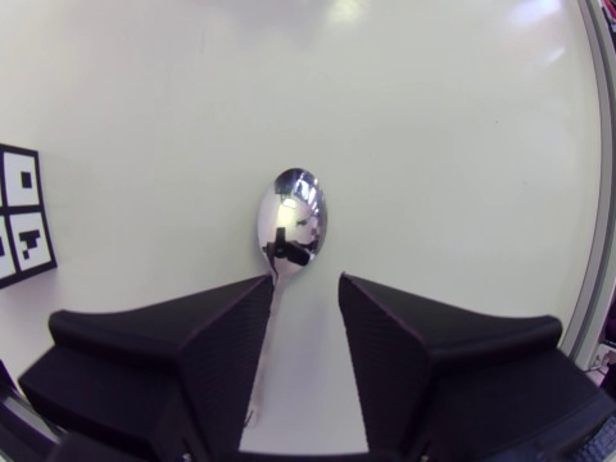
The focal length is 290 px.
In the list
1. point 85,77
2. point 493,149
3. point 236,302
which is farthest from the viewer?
point 493,149

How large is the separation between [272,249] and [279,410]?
0.092 m

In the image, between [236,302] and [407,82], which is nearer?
[236,302]

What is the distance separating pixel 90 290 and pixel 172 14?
14.1cm

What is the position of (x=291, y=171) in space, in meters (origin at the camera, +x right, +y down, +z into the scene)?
(-0.006, -0.024, 0.113)

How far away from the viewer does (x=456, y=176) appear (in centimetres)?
13.7

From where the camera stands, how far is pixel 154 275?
116 mm

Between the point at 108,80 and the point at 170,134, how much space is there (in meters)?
0.047

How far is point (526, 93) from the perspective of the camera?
0.474 ft

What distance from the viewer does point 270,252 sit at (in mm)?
111

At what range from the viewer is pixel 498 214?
14.6cm

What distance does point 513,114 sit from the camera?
0.143 metres

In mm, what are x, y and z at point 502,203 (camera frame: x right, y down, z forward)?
(117, -14, 146)

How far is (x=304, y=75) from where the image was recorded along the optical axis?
11.8 cm

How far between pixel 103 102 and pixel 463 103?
0.614 feet

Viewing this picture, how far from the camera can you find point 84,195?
10.5 centimetres

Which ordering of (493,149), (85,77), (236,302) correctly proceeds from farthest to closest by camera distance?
(493,149) → (85,77) → (236,302)

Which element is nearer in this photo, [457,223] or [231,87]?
[231,87]

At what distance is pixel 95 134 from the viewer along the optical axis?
0.103 m

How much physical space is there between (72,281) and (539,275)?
0.951 ft

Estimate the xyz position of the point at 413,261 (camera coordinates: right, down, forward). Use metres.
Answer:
(0.052, 0.015, 0.137)

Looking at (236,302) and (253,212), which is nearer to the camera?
(236,302)

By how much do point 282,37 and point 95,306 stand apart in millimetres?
157
